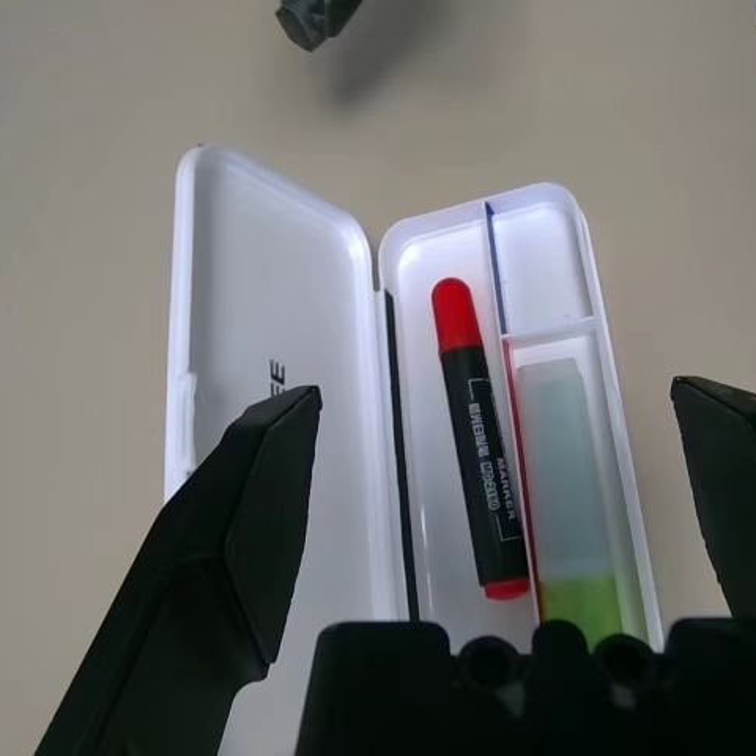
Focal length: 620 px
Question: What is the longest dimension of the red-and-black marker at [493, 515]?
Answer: 12.4 centimeters

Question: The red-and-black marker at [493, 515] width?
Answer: 1.6 centimeters

